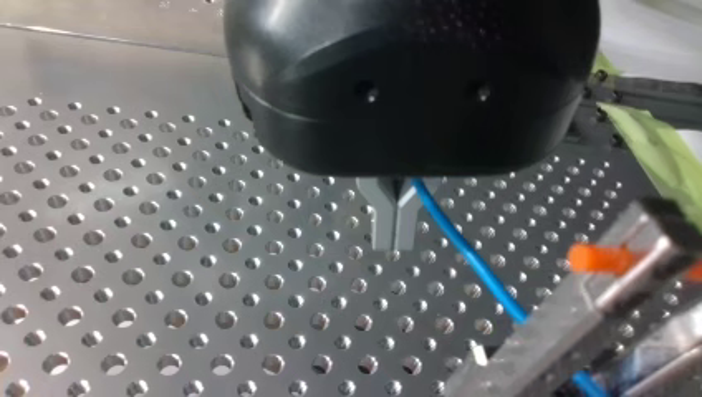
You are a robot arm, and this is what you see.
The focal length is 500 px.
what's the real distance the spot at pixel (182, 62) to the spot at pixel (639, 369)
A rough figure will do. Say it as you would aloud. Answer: three hundred sixteen millimetres
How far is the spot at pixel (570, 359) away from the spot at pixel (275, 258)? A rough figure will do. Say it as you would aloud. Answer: one hundred eighty-six millimetres
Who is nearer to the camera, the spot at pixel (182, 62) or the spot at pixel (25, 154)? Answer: the spot at pixel (25, 154)
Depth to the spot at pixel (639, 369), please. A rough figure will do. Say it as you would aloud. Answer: eighty-three millimetres
